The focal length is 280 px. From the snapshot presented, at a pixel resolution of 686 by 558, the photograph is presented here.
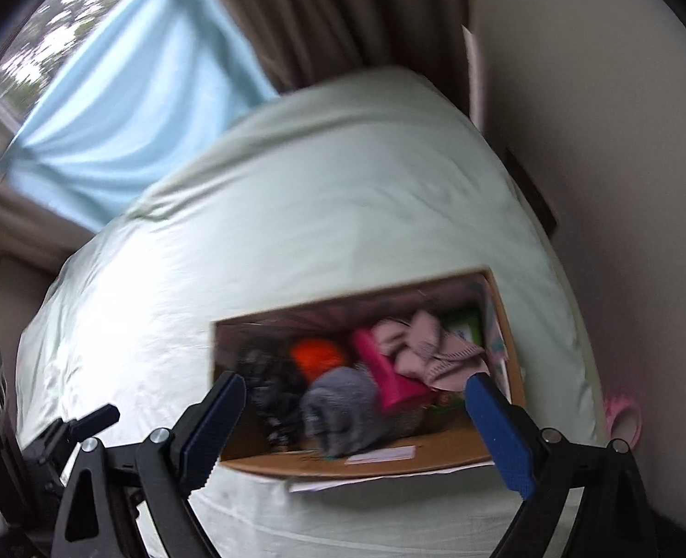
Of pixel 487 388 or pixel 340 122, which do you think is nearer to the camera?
pixel 487 388

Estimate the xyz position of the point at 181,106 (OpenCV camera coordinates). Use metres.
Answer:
(-0.487, -0.524, 0.634)

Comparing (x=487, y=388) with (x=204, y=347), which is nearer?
(x=487, y=388)

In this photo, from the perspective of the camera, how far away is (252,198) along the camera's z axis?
459 millimetres

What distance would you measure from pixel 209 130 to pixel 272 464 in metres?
0.902

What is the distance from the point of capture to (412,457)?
0.190 meters

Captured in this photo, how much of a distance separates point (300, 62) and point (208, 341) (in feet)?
1.896

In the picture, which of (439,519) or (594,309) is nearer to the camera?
(439,519)

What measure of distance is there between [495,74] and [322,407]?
680 millimetres

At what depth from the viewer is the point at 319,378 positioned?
0.791 feet

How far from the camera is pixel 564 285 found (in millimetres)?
260

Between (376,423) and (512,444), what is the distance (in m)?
0.176

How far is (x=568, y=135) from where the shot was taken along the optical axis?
305 mm

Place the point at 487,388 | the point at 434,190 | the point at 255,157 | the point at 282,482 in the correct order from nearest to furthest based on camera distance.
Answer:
1. the point at 487,388
2. the point at 282,482
3. the point at 434,190
4. the point at 255,157

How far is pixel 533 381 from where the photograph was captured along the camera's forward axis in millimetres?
229

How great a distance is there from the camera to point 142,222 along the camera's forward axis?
1.927 ft

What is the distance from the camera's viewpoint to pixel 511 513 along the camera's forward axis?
176 millimetres

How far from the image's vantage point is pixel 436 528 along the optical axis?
0.198m

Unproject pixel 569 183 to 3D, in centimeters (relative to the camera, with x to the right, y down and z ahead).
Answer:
(38.9, -17.4, 35.6)

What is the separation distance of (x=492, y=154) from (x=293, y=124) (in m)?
0.355

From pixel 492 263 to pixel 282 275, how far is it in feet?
0.878

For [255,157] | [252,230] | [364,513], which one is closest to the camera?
[364,513]

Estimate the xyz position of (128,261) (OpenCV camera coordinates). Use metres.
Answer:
(-0.535, -0.052, 0.559)
